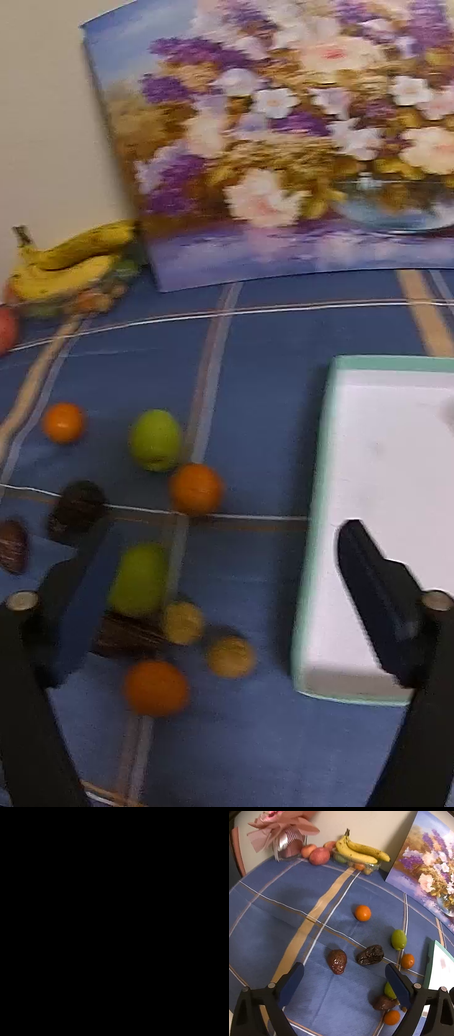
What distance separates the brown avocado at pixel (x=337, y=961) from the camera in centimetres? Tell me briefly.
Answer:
It's 16.9 cm away.
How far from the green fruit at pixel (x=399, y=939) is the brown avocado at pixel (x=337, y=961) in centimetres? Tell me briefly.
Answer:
Estimated: 14.3 cm.
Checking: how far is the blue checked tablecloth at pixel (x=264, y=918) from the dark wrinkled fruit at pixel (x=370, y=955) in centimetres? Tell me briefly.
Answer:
It's about 25.0 cm.
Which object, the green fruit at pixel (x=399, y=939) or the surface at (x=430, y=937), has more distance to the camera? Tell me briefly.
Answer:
The surface at (x=430, y=937), it's more distant.
